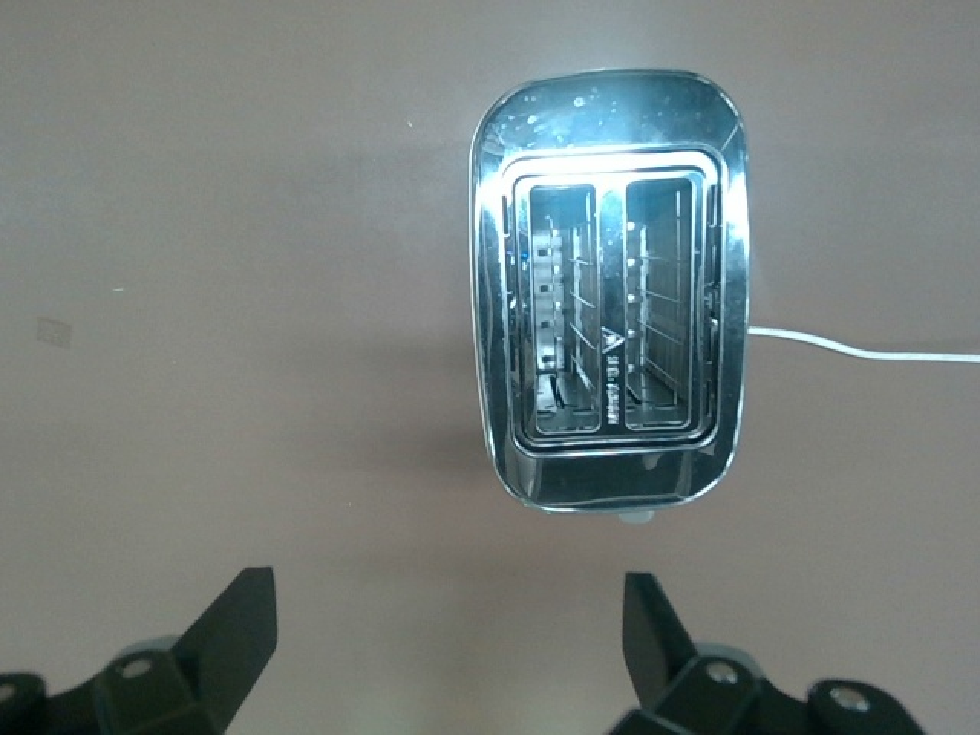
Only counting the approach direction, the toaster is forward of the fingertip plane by 7.2in.
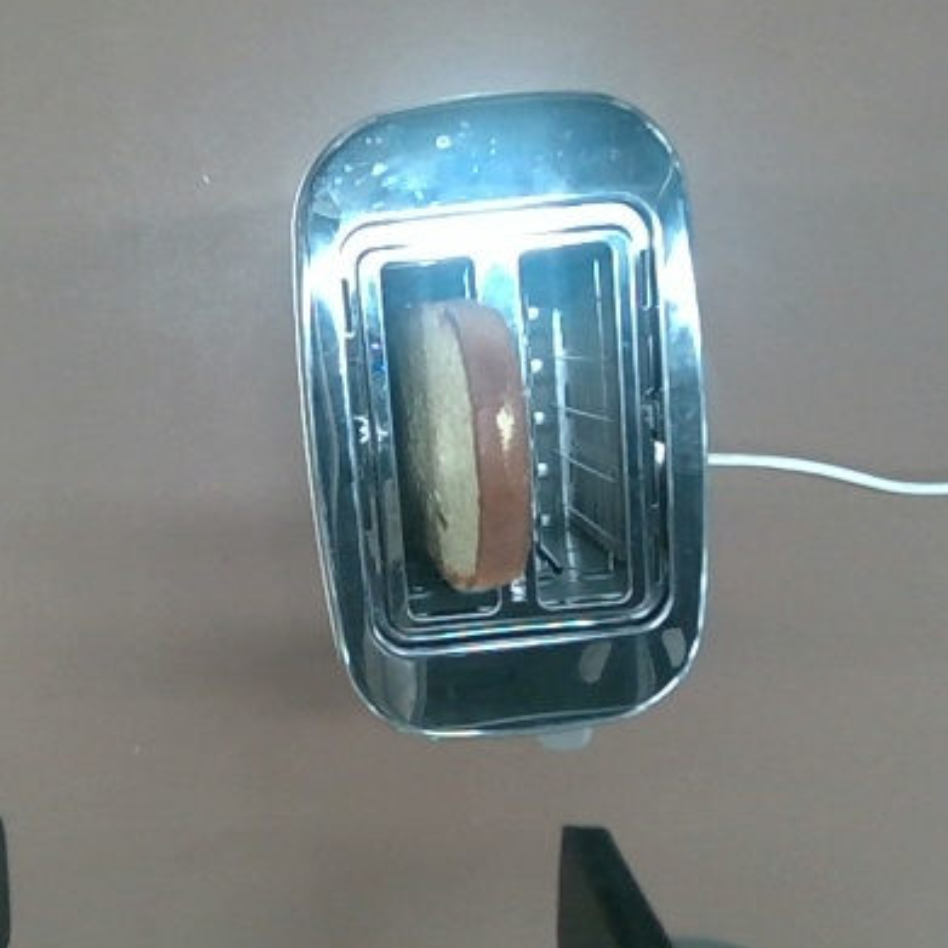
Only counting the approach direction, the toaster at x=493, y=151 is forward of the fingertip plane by 7.9in.
